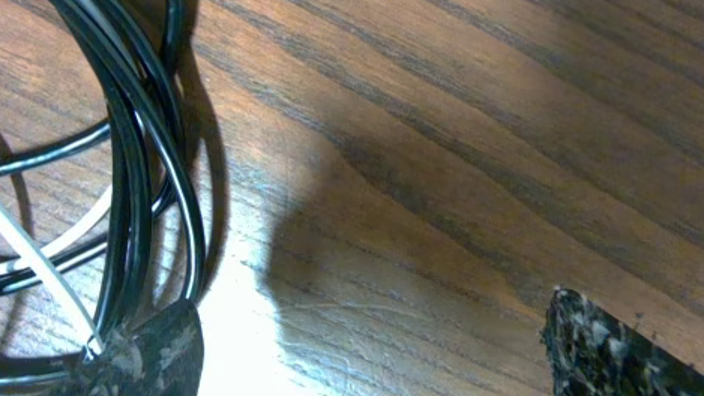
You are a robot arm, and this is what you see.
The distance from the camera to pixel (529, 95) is 11.7 cm.
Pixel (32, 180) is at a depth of 12.4 cm.
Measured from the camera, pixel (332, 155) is 12.0 cm away.
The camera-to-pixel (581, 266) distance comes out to 11.9 cm.
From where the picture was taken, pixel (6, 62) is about 12.2 cm away.
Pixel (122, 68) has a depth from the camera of 11.1 cm.
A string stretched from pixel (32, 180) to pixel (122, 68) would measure 4.0 cm.
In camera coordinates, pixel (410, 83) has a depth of 11.8 cm.
